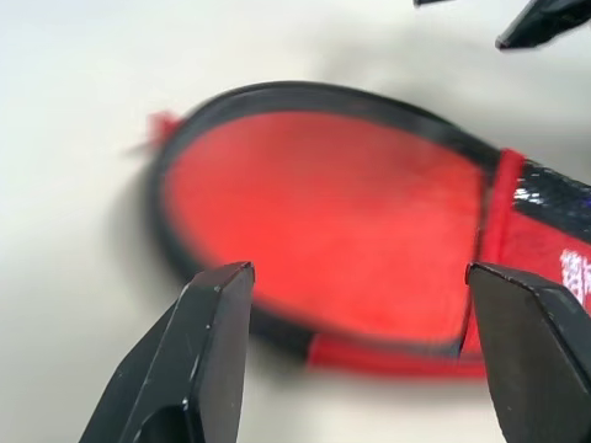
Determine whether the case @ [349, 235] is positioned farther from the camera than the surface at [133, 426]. Yep
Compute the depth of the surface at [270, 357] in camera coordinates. 16.3 cm
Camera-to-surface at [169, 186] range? 20.8 cm
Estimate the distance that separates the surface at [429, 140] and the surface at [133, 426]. 22.8 cm
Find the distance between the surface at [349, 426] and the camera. 14.9 cm
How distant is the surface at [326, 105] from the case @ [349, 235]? 8.8 cm
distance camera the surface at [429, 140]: 25.6 cm
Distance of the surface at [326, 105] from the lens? 26.8 cm
